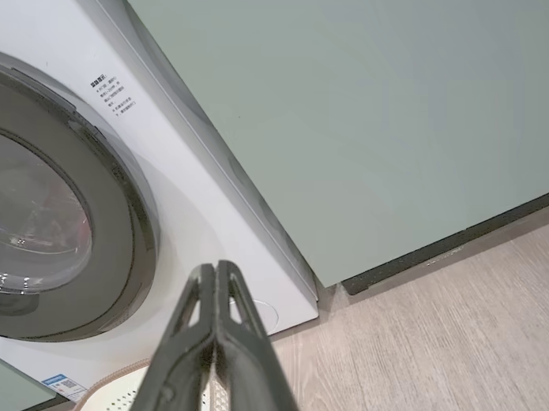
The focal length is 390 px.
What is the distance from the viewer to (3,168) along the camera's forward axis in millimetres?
475

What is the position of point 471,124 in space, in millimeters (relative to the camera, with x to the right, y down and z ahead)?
(237, -98, 507)

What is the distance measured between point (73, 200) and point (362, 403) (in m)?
0.502

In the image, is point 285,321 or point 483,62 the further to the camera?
point 285,321

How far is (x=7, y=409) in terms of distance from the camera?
0.810 m

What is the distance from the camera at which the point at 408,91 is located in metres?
0.472

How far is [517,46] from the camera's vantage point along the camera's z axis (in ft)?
1.509

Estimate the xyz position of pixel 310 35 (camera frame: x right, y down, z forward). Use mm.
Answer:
(38, -180, 422)

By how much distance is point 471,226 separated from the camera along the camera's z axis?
61.2 centimetres

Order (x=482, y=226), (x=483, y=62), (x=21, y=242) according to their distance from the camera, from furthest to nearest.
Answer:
(x=482, y=226) → (x=21, y=242) → (x=483, y=62)

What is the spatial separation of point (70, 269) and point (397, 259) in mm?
515

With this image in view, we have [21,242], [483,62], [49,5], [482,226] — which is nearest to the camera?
[49,5]

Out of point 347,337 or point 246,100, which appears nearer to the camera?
point 246,100

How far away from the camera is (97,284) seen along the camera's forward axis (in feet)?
1.820

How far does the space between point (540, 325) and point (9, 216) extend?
2.460 ft

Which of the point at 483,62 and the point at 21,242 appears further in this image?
the point at 21,242

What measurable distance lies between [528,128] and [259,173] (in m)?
0.333

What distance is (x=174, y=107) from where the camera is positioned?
0.451 m

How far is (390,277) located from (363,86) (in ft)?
1.222

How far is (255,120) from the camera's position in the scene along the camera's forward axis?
0.467 m

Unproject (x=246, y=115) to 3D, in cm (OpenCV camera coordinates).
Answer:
(-3.3, -10.6, 46.2)

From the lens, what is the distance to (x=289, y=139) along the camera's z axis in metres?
0.486

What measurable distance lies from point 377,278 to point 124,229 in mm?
425
